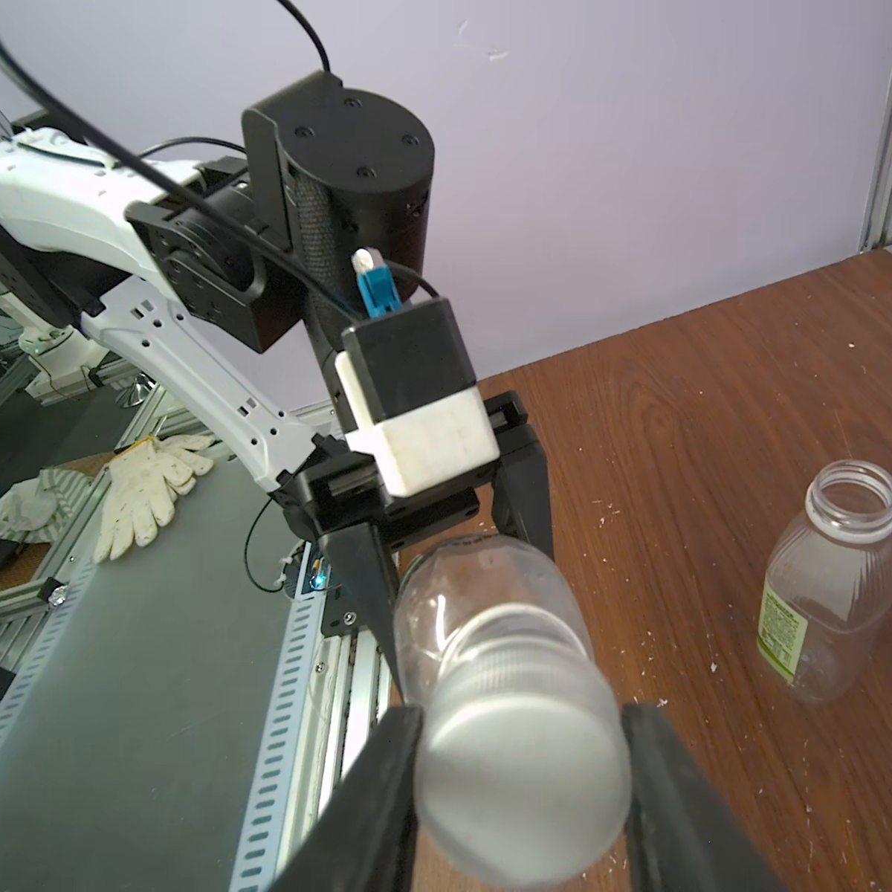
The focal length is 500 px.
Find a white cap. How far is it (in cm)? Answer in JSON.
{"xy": [522, 757], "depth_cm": 8.0}
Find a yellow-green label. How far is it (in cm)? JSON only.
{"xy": [780, 621], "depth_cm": 32.0}
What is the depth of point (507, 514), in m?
0.208
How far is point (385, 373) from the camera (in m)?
0.132
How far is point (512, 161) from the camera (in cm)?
58.8
